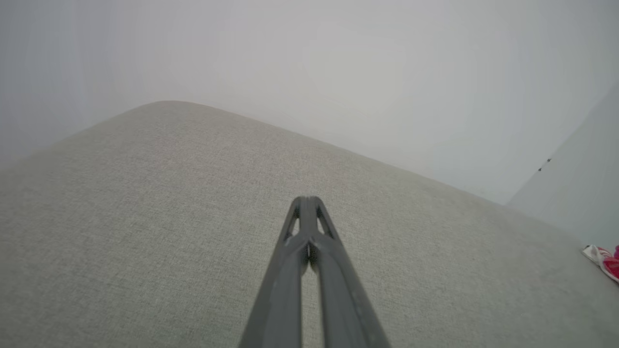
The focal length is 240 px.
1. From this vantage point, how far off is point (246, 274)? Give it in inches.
8.0
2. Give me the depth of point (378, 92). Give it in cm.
62.2
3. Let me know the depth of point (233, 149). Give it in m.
0.360
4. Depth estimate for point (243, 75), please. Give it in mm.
614
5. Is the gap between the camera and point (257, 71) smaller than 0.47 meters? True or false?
False.
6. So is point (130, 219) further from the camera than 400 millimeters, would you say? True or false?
False.
